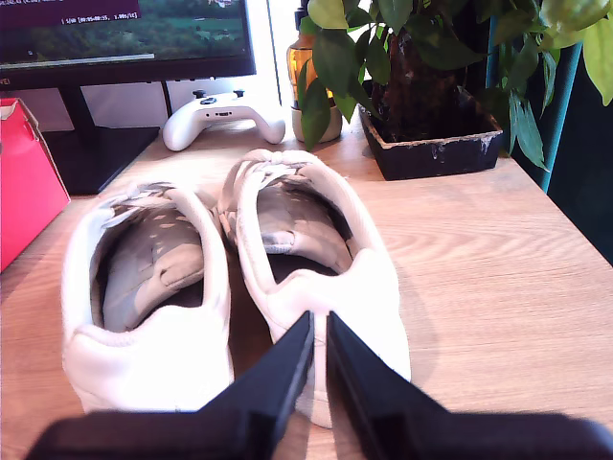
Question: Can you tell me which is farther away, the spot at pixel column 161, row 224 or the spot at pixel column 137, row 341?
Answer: spot at pixel column 161, row 224

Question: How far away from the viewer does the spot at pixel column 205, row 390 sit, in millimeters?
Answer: 197

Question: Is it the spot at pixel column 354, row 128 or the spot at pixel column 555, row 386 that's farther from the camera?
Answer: spot at pixel column 354, row 128

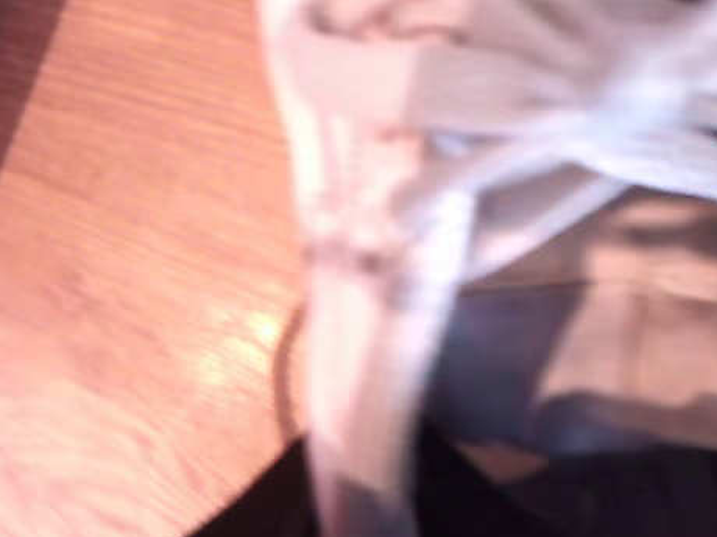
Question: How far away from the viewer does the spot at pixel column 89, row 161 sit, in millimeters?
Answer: 189

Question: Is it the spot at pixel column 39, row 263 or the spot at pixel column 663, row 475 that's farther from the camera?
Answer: spot at pixel column 39, row 263

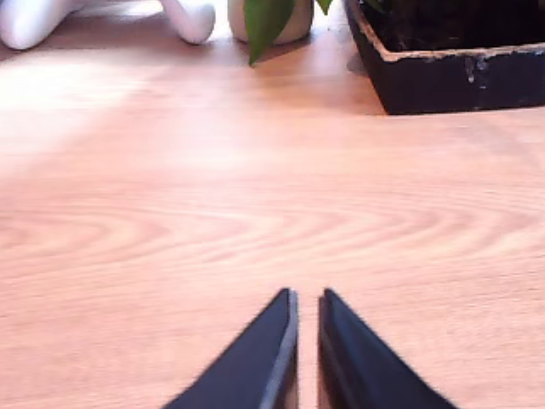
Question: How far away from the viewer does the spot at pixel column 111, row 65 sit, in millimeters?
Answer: 535

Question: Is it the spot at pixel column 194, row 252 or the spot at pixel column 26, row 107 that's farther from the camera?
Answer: spot at pixel column 26, row 107

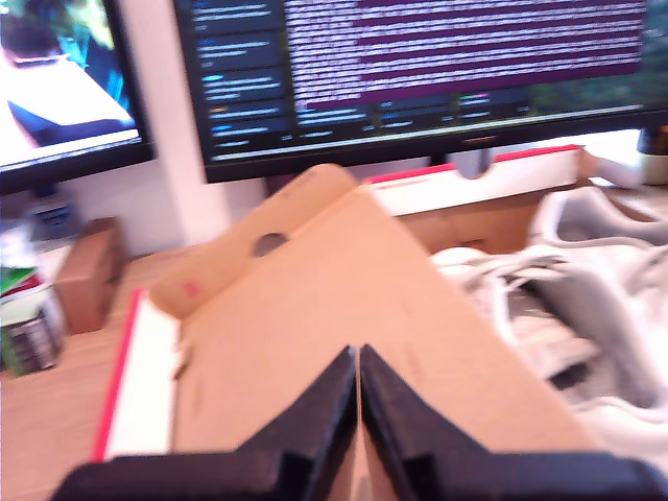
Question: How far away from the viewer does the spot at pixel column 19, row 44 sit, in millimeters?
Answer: 394

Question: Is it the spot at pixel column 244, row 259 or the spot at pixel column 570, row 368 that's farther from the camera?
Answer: spot at pixel column 244, row 259

